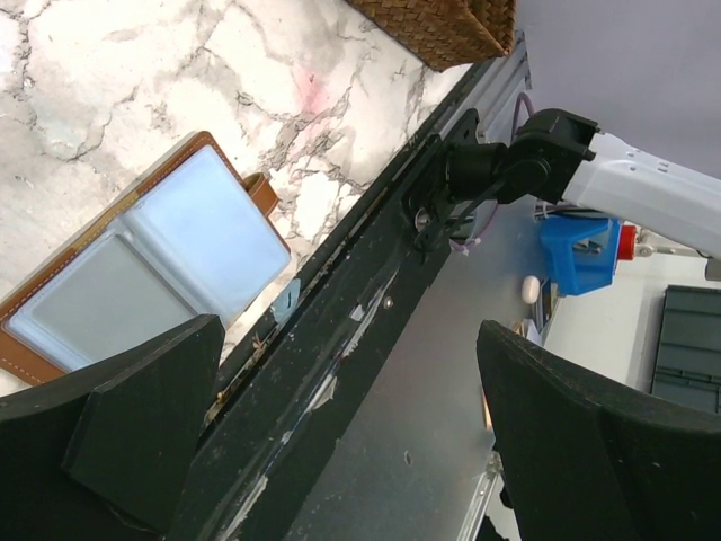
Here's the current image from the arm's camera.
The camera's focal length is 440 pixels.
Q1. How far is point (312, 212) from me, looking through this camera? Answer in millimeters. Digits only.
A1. 347

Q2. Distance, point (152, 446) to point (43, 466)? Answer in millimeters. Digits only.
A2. 35

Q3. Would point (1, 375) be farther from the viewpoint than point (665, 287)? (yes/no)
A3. no

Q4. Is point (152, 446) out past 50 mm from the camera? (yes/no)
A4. yes

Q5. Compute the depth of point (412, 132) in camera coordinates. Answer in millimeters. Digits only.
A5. 453

